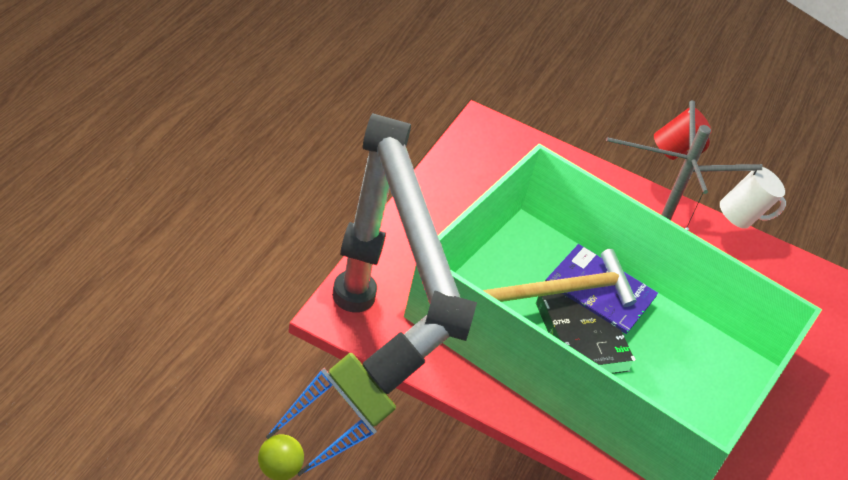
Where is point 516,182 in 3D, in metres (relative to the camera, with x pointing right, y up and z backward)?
(0.176, 0.110, -2.214)

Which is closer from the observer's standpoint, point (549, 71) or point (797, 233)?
point (797, 233)

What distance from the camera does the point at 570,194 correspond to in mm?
2243

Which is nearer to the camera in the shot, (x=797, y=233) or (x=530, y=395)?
(x=530, y=395)

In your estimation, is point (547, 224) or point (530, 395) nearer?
point (530, 395)

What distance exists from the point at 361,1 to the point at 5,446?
1971mm

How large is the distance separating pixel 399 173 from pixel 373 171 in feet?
0.30

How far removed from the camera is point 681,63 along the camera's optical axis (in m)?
3.94

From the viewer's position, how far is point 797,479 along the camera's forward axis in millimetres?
1995

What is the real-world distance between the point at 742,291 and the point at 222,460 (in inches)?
47.40

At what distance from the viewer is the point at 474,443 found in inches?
107.76

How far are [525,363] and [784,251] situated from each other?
73.2 centimetres

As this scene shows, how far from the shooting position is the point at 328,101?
3.50 metres

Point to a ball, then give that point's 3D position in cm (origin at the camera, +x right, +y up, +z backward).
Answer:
(280,457), at (-20.6, -31.2, -166.4)

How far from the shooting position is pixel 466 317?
1.69 metres

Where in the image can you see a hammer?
(573,284)

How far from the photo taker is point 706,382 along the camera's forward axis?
6.917 feet

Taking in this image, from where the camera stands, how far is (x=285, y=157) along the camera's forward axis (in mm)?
3305

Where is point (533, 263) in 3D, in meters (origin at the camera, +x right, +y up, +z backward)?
(0.212, -0.045, -2.244)
